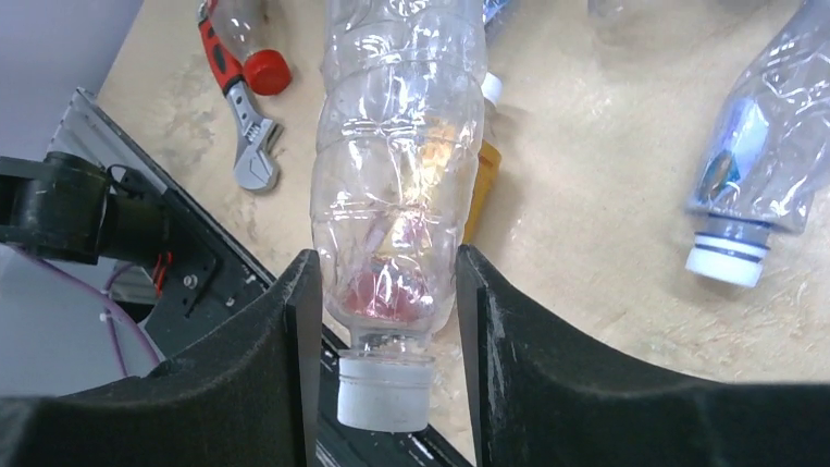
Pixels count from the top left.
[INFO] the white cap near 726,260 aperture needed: 2.1 cm.
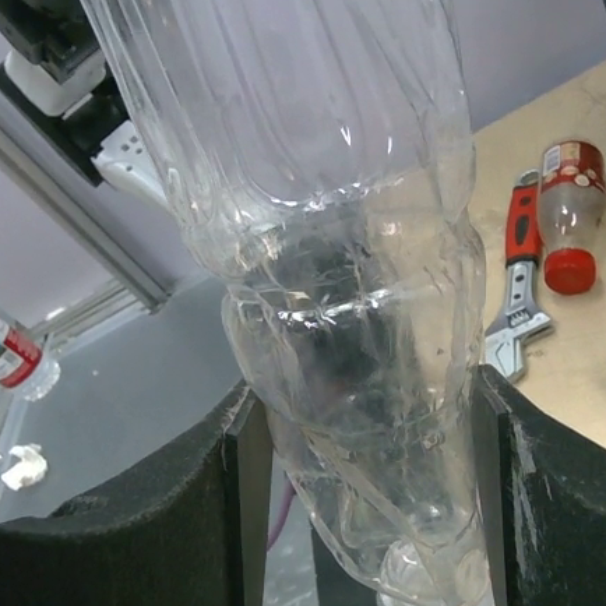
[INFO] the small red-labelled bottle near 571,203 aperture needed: 5.0 cm.
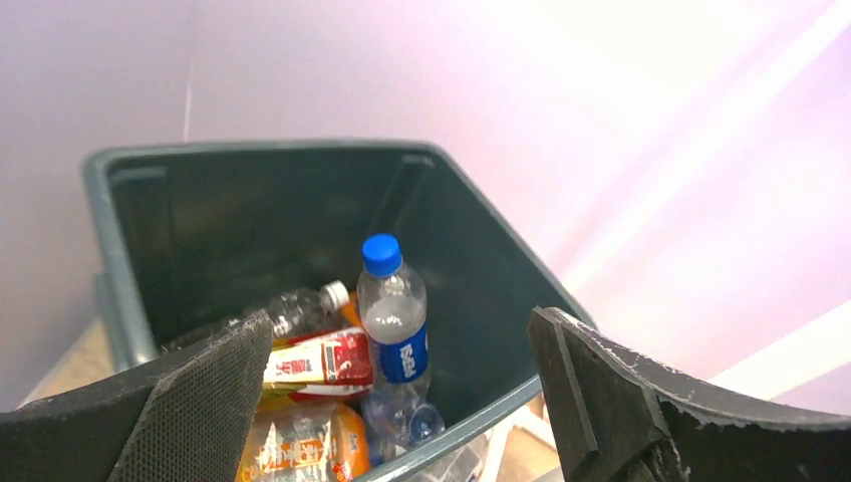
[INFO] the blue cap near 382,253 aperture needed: 2.8 cm.
